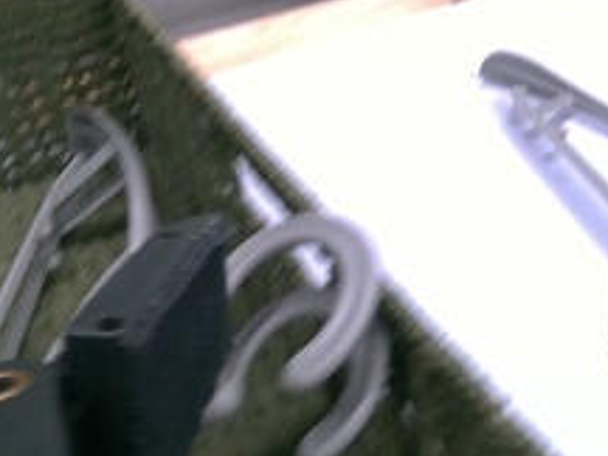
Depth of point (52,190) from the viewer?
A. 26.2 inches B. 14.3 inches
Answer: B
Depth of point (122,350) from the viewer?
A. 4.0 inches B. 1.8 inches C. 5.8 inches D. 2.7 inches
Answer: D
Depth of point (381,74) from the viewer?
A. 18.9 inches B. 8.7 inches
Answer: A
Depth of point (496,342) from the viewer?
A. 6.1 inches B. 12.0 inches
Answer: B
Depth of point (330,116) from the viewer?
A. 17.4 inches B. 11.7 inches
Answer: A
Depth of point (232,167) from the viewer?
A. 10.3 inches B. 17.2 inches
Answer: A
